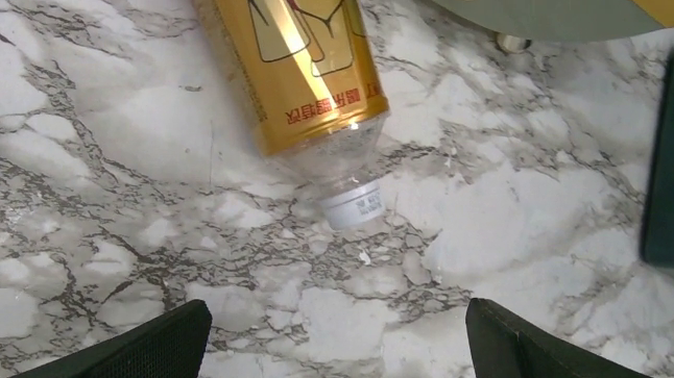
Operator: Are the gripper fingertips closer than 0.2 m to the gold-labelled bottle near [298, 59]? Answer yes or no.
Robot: yes
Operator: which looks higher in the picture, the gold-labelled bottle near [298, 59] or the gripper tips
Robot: the gold-labelled bottle near [298, 59]
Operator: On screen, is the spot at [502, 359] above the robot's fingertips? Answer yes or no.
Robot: no
